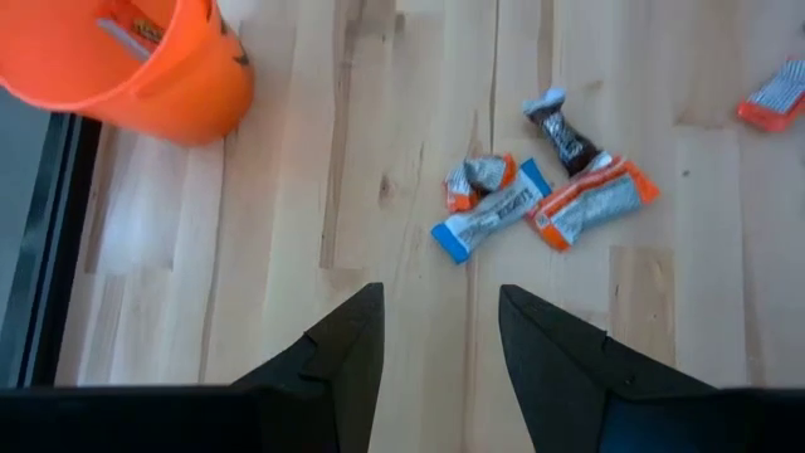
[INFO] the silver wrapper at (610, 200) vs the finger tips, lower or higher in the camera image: Higher.
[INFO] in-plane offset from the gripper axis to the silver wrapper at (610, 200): Right 134 millimetres, down 23 millimetres.
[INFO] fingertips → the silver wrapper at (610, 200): 225 millimetres.
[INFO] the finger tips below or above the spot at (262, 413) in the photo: Above.
